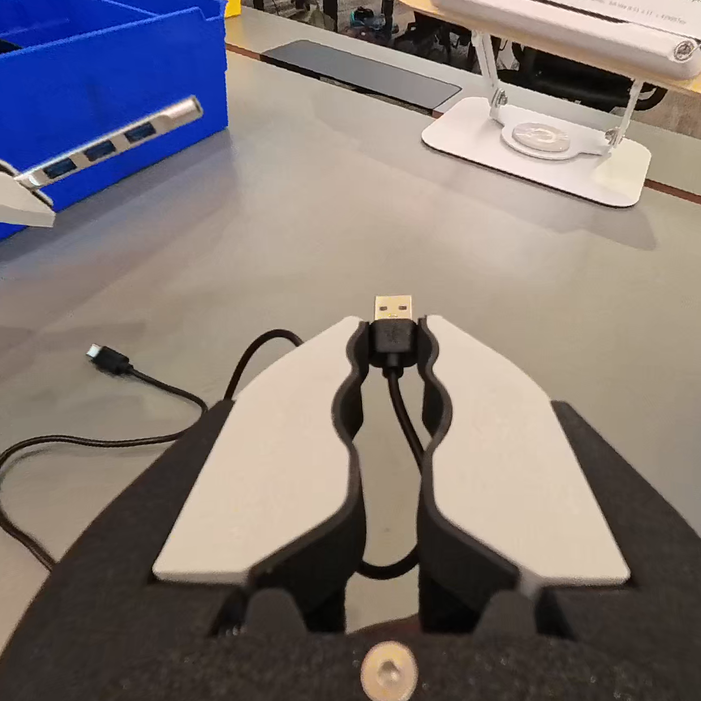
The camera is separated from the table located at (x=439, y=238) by 36.0 centimetres.
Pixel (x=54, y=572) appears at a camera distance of 6.7 centimetres.
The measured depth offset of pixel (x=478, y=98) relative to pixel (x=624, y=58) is 24.0 centimetres.
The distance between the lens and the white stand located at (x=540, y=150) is 45.6 centimetres.
